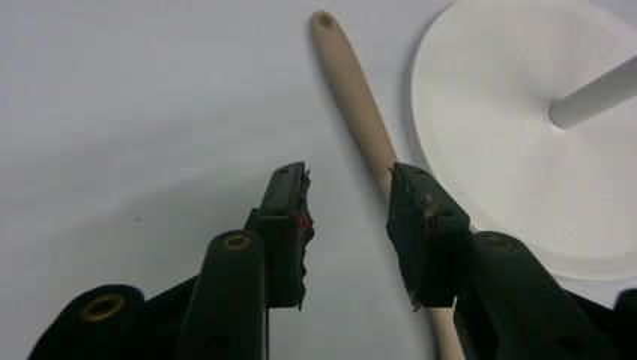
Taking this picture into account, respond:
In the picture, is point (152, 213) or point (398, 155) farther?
point (398, 155)

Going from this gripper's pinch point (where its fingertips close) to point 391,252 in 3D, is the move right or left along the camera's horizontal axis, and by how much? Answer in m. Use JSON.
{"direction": "right", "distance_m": 0.032}

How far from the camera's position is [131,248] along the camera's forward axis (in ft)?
0.559

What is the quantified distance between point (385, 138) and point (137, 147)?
14.1cm

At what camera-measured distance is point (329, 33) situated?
0.667 ft

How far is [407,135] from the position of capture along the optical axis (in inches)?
8.08

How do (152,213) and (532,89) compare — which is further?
(532,89)

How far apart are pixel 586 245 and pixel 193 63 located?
0.863ft

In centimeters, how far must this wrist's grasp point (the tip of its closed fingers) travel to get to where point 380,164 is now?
7.6

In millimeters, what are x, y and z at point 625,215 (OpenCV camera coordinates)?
(192, 22, 203)

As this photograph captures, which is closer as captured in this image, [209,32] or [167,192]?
[167,192]

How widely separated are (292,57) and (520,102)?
0.154m

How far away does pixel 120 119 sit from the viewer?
187mm

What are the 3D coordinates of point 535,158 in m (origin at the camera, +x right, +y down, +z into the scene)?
(0.137, -0.014, 0.205)

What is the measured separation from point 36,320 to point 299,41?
0.210 metres

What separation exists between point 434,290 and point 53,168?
0.658ft

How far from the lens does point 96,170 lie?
0.178m

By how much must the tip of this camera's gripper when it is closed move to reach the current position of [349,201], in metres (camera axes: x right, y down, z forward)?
(0.008, 0.005, 0.078)

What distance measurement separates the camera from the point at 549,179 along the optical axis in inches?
7.98

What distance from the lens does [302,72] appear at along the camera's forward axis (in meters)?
0.209

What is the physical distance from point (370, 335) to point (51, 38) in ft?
0.832

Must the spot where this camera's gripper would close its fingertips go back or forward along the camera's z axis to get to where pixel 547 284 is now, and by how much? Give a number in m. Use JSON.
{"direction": "back", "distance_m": 0.055}

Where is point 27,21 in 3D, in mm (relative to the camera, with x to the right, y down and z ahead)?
(-175, -96, 196)

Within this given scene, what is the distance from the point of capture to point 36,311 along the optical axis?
0.519ft

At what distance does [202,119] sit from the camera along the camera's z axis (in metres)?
0.193
